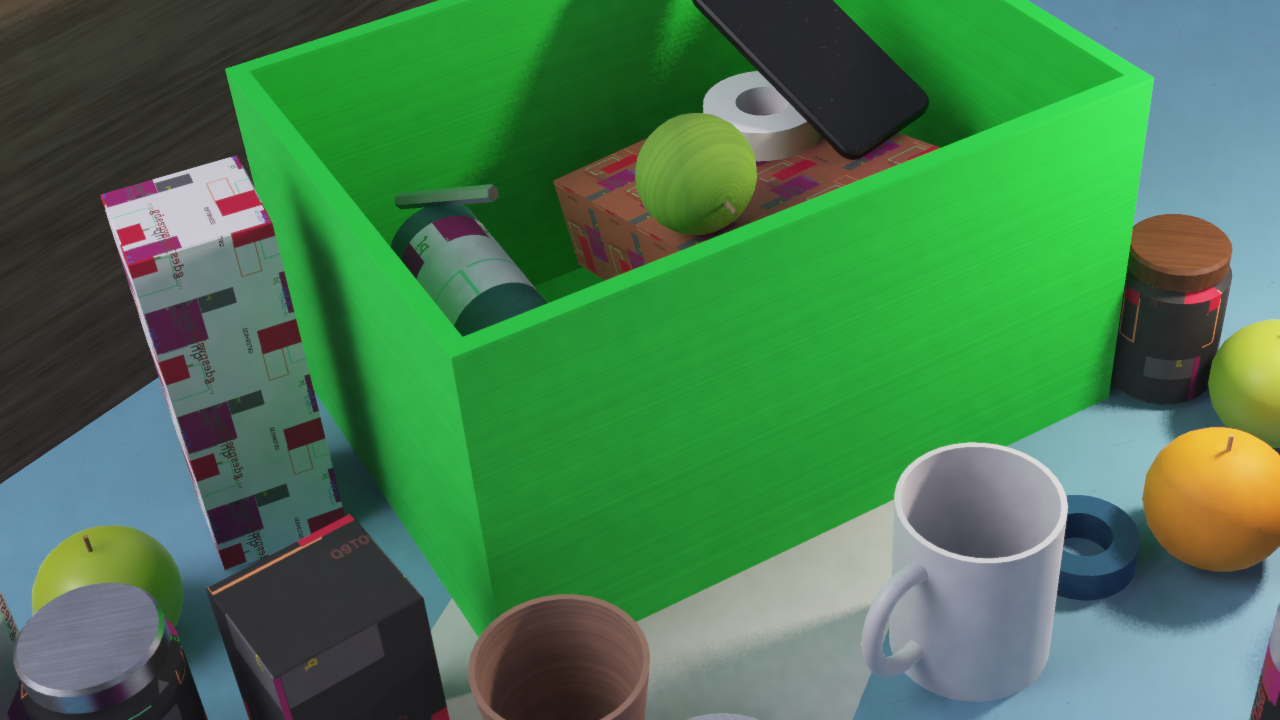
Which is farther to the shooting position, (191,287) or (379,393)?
(379,393)

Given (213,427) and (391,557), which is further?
(391,557)

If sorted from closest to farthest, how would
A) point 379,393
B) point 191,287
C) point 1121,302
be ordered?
point 191,287
point 379,393
point 1121,302

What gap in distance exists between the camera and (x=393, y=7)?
1419 millimetres

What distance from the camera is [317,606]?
781 mm

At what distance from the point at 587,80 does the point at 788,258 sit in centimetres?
29.8

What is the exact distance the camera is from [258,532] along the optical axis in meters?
0.972

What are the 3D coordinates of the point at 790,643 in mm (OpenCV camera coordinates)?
(79, 148, 912)

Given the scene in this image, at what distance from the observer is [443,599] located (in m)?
0.952

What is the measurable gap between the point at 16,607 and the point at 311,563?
0.260 meters

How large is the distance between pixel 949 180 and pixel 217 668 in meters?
0.458

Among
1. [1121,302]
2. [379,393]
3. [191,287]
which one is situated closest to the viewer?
[191,287]

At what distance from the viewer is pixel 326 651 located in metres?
0.762

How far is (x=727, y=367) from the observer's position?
857mm

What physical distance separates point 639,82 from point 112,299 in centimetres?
46.0

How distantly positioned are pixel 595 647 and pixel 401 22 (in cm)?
38.8

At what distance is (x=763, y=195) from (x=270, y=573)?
1.147 ft

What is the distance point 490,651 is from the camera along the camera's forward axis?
31.64 inches

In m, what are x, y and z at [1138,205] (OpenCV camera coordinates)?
(0.339, -0.105, 1.186)

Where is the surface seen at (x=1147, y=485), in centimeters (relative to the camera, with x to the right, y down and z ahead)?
(26.8, 6.6, 92.2)

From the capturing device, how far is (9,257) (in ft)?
3.998

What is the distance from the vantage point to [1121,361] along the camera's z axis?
3.363 feet

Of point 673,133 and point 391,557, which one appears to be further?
point 391,557
